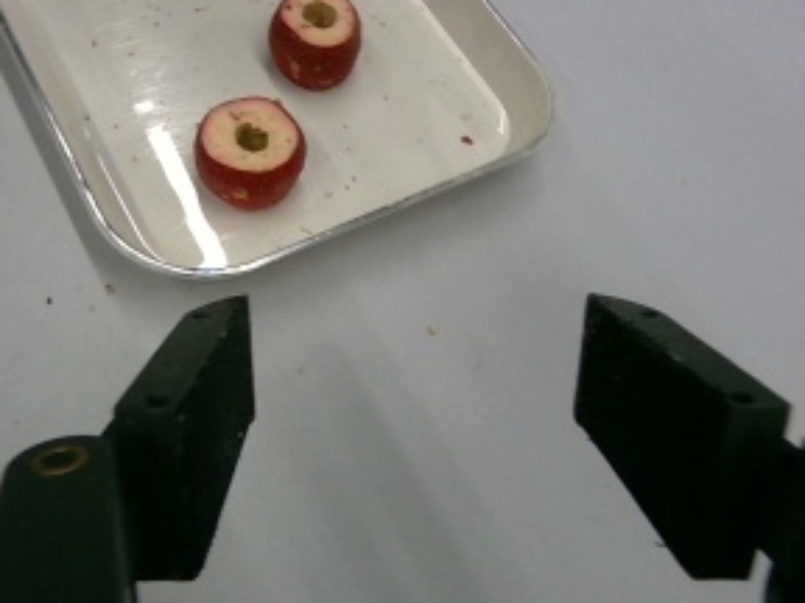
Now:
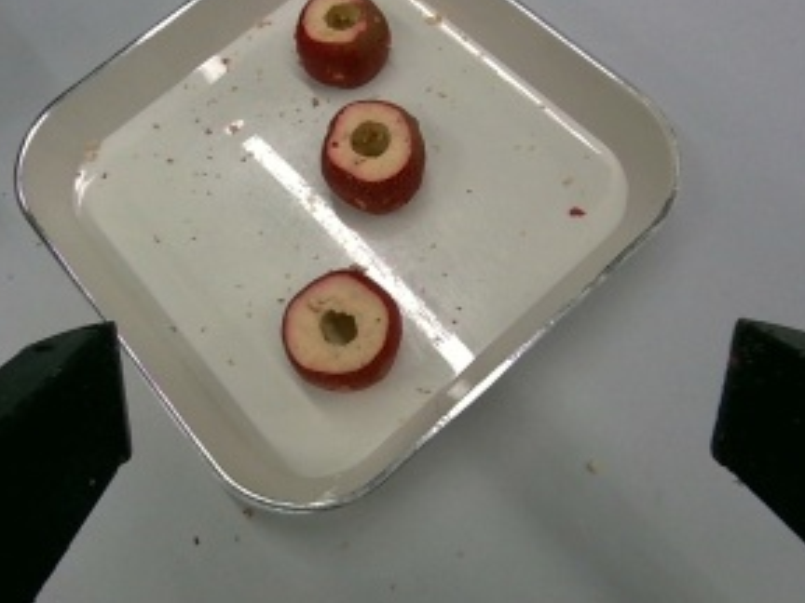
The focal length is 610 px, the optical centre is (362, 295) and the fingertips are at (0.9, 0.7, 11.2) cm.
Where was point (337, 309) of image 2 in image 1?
[254, 124]
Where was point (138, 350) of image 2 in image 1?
[54, 113]
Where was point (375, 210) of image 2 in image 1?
[304, 82]
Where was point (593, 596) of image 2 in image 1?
[406, 429]
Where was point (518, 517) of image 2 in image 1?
[359, 353]
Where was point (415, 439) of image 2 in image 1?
[292, 243]
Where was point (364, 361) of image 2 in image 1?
[267, 167]
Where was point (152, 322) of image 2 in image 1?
[69, 105]
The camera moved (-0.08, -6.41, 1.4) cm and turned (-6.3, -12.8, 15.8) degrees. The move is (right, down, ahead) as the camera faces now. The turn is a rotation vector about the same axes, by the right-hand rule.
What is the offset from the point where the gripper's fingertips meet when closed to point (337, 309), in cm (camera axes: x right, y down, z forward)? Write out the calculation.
Same point in image 1: (254, 124)
Lens distortion: small
With the camera's turn undone = (254, 124) rotated by (6.3, 12.8, -15.8) degrees = (336, 73)
Shift in y = 73 - 309 = -236 px
Pixels from centre = 73 - 295 = -222 px
Depth = (focal length * move down - pixels from centre * move ahead) / shift = (610 * (-6.41) - (-222) * 1.4) / (-236) = (-3910.1 - (-310.8)) / (-236) = -3599.3 / (-236) = 15.3 cm
Right of the camera = (x - centre x) * depth / focal length = (337 - 362) * 15.3 / 610 = -0.6 cm
Down from the camera = (y - centre y) * depth / focal length = (309 - 295) * 15.3 / 610 = 0.4 cm
Offset = (right, down, depth) - fingertips = (-0.6, 0.4, 15.3) - (0.9, 0.7, 11.2) = (-1.5, -0.3, 4.1) cm
Is that point where the fingertips would close? no
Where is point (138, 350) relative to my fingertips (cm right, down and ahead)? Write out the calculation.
Same point in image 1: (54, 113)
Lens distortion: small
With the camera's turn undone = (54, 113) rotated by (6.3, 12.8, -15.8) degrees = (159, 127)
Shift in y = 127 - 350 = -223 px
Pixels from centre = 127 - 295 = -168 px
Depth = (focal length * move down - pixels from centre * move ahead) / shift = (610 * (-6.41) - (-168) * 1.4) / (-223) = (-3910.1 - (-235.2)) / (-223) = -3674.9 / (-223) = 16.5 cm
Right of the camera = (x - centre x) * depth / focal length = (138 - 362) * 16.5 / 610 = -6.1 cm
Down from the camera = (y - centre y) * depth / focal length = (350 - 295) * 16.5 / 610 = 1.5 cm
Offset = (right, down, depth) - fingertips = (-6.1, 1.5, 16.5) - (0.9, 0.7, 11.2) = (-7.0, 0.8, 5.3) cm
Is that point where the fingertips would close? no
